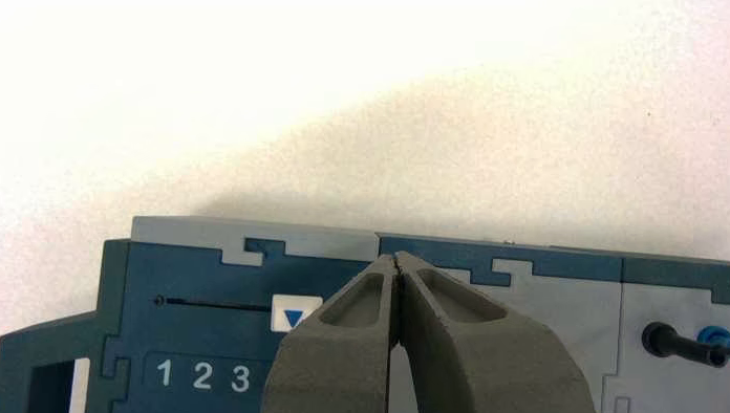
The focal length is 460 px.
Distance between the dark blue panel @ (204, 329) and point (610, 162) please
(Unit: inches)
9.6

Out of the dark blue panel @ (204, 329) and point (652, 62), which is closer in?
dark blue panel @ (204, 329)

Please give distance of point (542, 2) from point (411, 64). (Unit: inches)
3.5

